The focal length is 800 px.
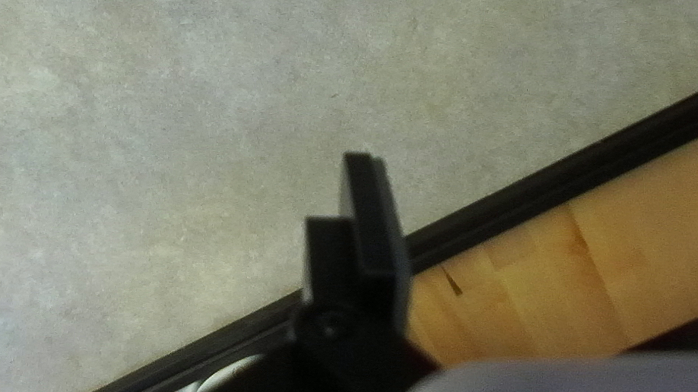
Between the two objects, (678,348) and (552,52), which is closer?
(552,52)

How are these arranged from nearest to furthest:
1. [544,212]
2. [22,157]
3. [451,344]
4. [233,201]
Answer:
1. [22,157]
2. [233,201]
3. [544,212]
4. [451,344]

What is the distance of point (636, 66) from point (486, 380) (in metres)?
0.408

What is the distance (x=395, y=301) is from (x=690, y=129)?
0.397 metres

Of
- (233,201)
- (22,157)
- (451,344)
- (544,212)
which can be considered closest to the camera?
(22,157)

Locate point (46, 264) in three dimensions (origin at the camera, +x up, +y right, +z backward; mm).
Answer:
(-40, -175, -453)

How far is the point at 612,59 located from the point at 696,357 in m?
0.389

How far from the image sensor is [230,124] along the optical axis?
43.1cm

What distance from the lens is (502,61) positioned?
0.439 m

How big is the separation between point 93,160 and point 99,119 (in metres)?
0.025

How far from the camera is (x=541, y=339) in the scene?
21.18 inches

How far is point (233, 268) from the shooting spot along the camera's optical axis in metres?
0.472

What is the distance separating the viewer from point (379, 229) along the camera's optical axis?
12.1cm

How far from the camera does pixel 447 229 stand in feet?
1.561

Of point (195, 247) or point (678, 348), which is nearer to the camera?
point (195, 247)

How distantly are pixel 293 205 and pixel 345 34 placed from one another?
4.06 inches

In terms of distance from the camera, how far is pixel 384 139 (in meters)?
0.449

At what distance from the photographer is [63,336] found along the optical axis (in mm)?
476

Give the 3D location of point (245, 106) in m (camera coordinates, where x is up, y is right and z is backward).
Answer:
(0.048, -0.055, -0.427)

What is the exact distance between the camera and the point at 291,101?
0.430m

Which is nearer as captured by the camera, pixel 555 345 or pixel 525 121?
pixel 525 121

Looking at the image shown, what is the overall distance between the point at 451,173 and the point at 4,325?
27.8 cm

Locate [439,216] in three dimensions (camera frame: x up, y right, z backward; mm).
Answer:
(-11, 51, -478)
